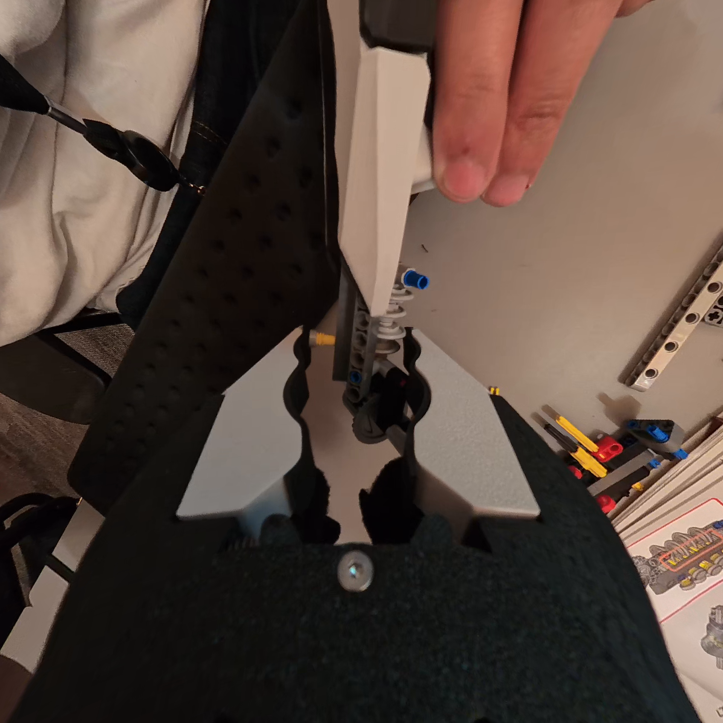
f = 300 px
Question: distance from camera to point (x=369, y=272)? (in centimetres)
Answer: roughly 9.3cm

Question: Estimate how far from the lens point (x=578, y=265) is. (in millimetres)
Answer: roughly 165mm

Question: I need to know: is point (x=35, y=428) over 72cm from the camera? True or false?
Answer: true

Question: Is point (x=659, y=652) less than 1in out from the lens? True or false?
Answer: false

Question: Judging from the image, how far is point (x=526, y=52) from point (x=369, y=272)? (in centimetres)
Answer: roughly 6.2cm

